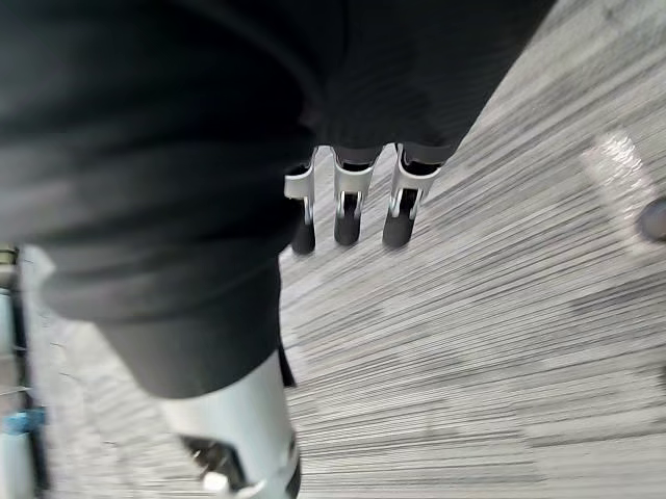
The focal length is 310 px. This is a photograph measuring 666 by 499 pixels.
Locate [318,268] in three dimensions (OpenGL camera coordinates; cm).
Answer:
(-1.5, -1.8, -81.0)

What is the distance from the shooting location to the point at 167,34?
0.133 ft

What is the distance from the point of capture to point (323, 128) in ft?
0.271

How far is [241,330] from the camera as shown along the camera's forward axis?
0.213 ft

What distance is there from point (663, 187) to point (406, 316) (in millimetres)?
448

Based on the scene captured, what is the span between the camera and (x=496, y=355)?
0.575 metres

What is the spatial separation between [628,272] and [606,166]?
0.534 ft

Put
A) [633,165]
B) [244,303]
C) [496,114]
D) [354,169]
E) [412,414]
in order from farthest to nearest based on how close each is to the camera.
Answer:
1. [412,414]
2. [496,114]
3. [633,165]
4. [354,169]
5. [244,303]

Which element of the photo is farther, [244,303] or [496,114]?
[496,114]

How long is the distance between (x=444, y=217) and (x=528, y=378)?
321 mm

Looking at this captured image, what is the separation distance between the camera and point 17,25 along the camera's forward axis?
37 mm

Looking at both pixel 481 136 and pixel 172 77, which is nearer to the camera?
pixel 172 77

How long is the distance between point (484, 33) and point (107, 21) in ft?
0.222

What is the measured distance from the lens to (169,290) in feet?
0.179

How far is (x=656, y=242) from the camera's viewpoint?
442mm

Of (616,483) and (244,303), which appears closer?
(244,303)

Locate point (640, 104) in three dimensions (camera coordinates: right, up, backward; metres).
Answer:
(0.457, 0.229, -0.443)

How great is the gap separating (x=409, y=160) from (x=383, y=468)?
0.801 metres

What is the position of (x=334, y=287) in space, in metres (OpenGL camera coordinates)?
(0.024, -0.064, -0.785)

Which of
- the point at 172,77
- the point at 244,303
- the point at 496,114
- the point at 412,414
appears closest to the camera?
the point at 172,77

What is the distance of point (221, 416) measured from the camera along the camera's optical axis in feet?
0.219

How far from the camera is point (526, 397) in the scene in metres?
0.553

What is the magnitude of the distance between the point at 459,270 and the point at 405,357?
22.3cm
